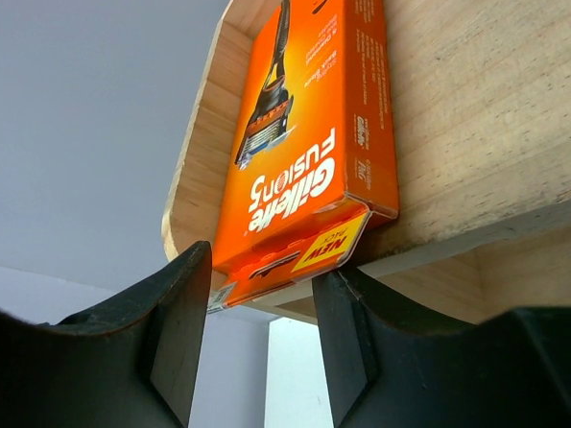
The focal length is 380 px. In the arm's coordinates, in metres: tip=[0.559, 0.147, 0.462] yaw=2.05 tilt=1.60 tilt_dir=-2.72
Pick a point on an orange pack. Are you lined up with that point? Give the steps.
Orange pack: pixel (312, 174)
Spot straight below the gripper: (268, 249)
Error right in the image ≈ 0.035 m
Error up in the image ≈ 0.010 m
Image right, in the arm's axes = (cos(yaw), sin(yaw)) = (cos(2.05), sin(2.05)) = (-0.461, 0.887)
Image up, in the arm's axes = (-sin(yaw), cos(yaw)) = (-0.887, -0.461)
Move = error right · image right + error up · image up = 0.035 · (-0.461, 0.887) + 0.010 · (-0.887, -0.461) = (-0.025, 0.026) m
Goal = tip + move = (0.559, 0.147) + (-0.025, 0.026) = (0.534, 0.173) m
Distance to move = √((-0.025)² + 0.026²) = 0.036 m
Lined up (within 0.02 m)? 0.036 ≥ 0.02, so no
